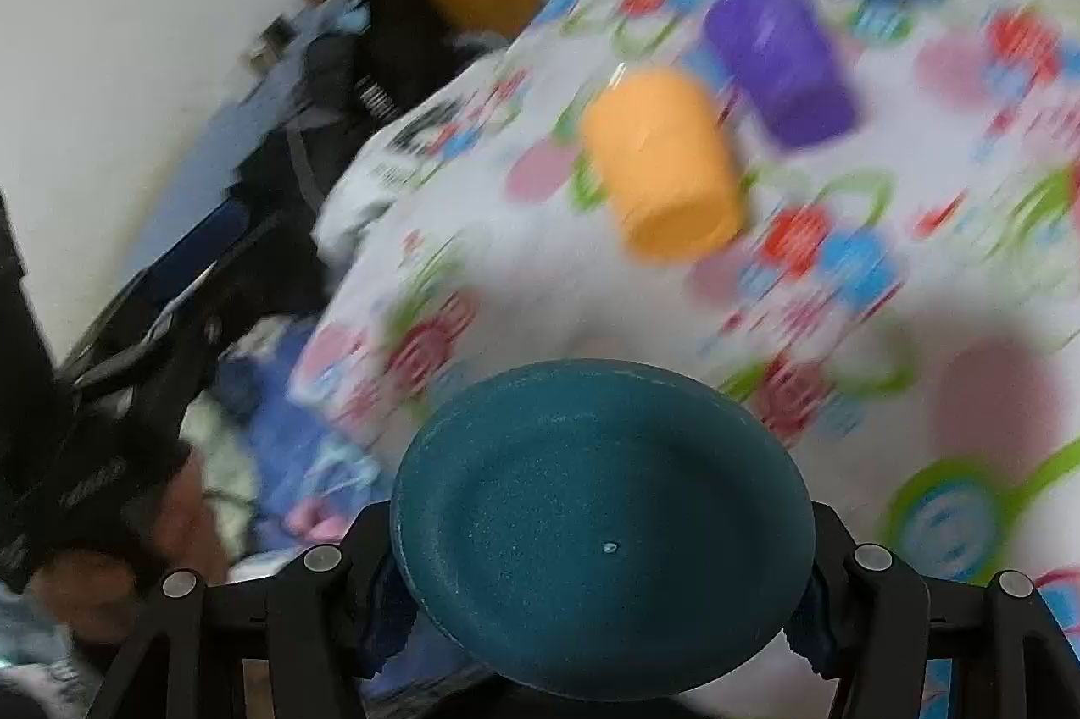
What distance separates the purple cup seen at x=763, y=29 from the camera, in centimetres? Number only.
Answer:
20.7
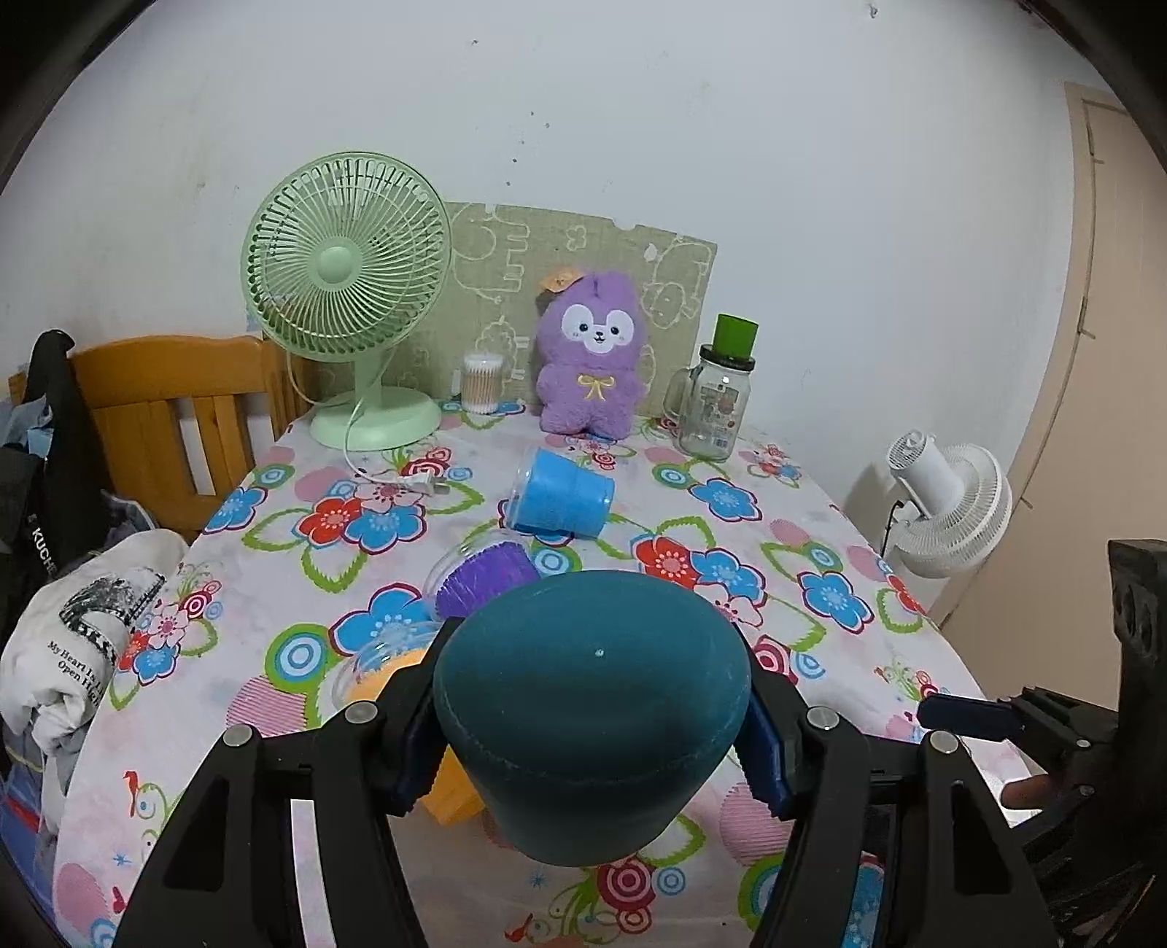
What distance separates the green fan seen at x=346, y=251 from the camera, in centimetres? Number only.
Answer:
30.8
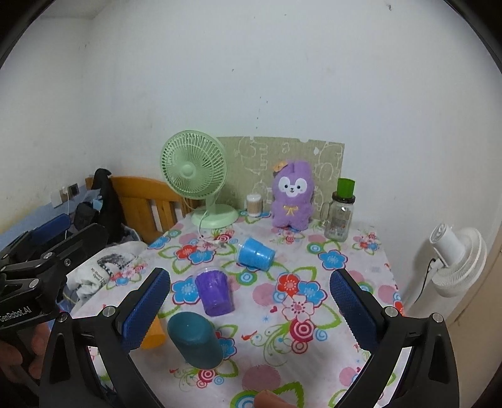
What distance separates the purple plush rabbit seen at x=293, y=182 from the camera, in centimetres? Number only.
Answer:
59.7
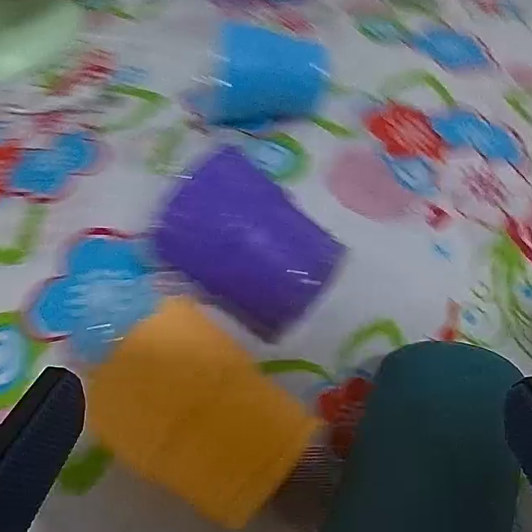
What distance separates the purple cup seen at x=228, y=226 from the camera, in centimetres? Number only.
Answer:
20.9
